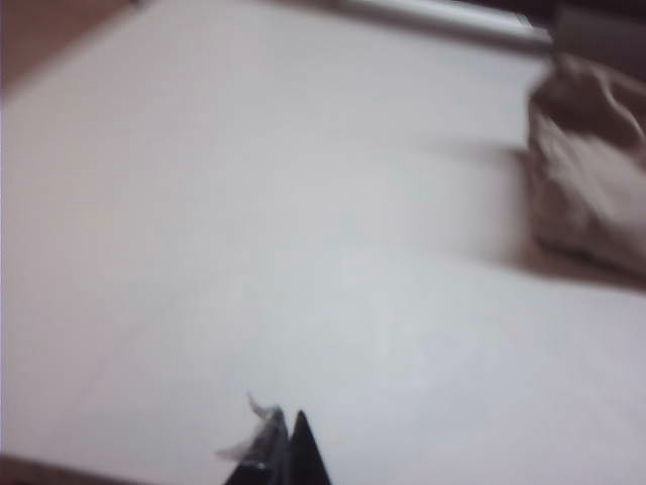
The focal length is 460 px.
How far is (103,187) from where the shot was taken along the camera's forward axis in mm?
304

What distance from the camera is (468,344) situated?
250 mm

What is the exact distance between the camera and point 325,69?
19.56 inches

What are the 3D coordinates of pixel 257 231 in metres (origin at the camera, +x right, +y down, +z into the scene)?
(-0.047, -0.008, 0.293)

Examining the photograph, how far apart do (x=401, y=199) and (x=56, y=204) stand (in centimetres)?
22.9

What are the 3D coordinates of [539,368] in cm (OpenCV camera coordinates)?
(11.0, 6.6, 24.4)

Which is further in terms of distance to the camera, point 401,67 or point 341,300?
point 401,67

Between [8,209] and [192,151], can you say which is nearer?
[8,209]

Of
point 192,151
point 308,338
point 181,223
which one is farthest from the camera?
point 192,151

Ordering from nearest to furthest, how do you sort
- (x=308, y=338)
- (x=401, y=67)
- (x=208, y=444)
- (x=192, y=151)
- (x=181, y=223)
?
1. (x=208, y=444)
2. (x=308, y=338)
3. (x=181, y=223)
4. (x=192, y=151)
5. (x=401, y=67)

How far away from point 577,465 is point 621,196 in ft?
0.632

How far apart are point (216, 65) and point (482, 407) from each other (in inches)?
15.90

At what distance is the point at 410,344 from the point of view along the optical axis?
244 millimetres

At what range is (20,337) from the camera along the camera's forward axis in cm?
21.6

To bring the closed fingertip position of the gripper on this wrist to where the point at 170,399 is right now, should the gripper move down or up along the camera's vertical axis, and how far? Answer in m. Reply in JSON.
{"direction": "down", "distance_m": 0.031}

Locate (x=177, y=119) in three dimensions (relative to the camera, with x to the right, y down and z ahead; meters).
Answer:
(-0.127, -0.102, 0.379)

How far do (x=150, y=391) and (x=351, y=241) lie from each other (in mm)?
147

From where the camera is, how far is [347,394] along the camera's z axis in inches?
8.57

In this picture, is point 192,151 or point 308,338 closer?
point 308,338

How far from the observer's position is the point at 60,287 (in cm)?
24.1

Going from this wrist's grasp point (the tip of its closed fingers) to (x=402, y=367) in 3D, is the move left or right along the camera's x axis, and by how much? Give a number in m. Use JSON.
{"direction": "right", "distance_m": 0.045}

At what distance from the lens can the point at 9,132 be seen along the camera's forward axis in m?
0.334

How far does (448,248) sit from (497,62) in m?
0.391

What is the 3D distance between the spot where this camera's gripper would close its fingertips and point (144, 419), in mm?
129

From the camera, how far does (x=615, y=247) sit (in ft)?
0.952

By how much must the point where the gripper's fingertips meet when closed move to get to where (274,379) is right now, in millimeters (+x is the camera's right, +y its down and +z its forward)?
(-18, 27, 124)

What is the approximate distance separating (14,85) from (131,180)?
0.585ft
